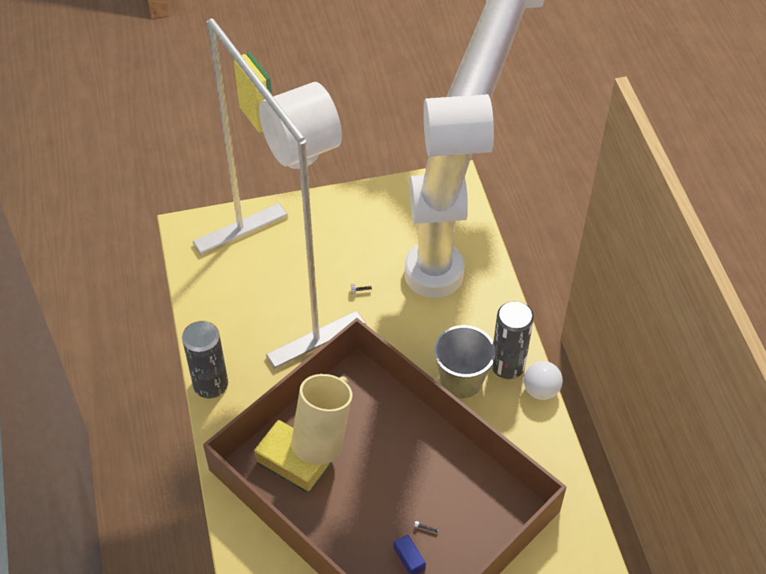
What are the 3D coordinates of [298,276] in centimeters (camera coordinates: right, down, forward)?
(-13.4, -1.6, 195.1)

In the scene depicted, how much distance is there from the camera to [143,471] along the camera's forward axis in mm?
2460

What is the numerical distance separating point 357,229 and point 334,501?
1.622ft

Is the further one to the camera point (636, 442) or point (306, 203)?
point (636, 442)

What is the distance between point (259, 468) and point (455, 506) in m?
0.28

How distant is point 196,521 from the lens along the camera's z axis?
94.32 inches

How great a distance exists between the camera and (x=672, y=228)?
191.1cm

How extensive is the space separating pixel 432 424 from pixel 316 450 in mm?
199

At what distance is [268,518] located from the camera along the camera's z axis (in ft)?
5.47

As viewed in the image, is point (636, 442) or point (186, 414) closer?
point (636, 442)

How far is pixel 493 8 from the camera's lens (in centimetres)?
169.0

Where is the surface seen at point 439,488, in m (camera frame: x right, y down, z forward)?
(0.080, 0.284, 1.724)

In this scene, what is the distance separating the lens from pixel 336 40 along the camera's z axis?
10.571 ft

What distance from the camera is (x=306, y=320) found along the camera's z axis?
74.80 inches

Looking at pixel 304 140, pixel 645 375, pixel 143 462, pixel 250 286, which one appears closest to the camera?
pixel 304 140

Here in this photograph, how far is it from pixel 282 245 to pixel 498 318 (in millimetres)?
426

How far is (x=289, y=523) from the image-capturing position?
1612mm
